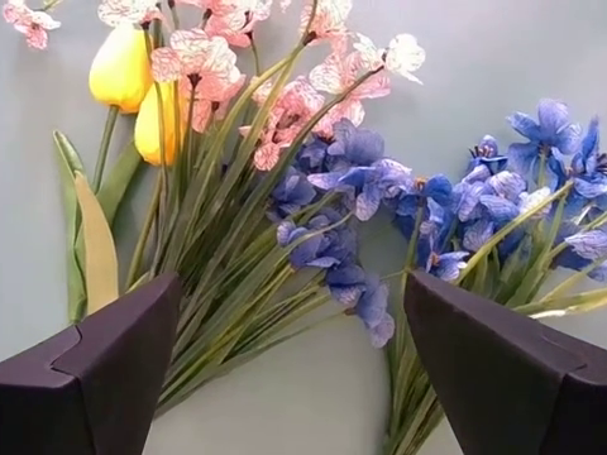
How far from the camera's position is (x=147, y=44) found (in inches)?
7.66

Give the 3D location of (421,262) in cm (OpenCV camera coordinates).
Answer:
(5.1, 1.5, 18.5)

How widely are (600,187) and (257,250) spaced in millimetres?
139

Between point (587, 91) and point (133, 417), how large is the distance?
0.840 ft

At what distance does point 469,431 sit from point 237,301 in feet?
0.418

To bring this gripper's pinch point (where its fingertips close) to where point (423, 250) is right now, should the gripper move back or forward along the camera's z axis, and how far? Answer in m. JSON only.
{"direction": "forward", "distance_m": 0.074}

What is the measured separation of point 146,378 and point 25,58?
0.248 metres

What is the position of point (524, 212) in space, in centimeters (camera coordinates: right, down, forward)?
(8.7, -0.6, 17.3)

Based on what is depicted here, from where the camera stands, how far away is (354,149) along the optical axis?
0.181m

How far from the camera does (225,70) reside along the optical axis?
0.597ft

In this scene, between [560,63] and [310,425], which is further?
[560,63]

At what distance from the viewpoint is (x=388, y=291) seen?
0.203 m

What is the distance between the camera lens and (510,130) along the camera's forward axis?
223mm

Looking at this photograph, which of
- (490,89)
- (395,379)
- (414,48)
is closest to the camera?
(414,48)

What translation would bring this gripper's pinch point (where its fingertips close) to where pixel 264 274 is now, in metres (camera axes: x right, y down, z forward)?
(-0.018, 0.004, 0.083)

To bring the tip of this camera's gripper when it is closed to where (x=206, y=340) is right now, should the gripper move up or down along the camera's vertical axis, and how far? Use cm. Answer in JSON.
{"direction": "down", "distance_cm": 3.5}

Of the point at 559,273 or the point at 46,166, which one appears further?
the point at 46,166

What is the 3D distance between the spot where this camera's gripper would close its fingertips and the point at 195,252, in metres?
0.092

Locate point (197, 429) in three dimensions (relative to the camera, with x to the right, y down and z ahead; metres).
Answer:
(-0.053, 0.101, 0.201)

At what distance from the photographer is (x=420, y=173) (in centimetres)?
22.1

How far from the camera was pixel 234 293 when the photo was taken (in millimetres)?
197

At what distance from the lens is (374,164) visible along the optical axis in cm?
17.2

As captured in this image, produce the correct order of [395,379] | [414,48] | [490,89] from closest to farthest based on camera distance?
[414,48] < [395,379] < [490,89]

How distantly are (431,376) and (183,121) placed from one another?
0.151 meters

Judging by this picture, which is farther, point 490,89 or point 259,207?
point 490,89

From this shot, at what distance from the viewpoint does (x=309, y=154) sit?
0.198 metres

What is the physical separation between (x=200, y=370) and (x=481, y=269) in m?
0.136
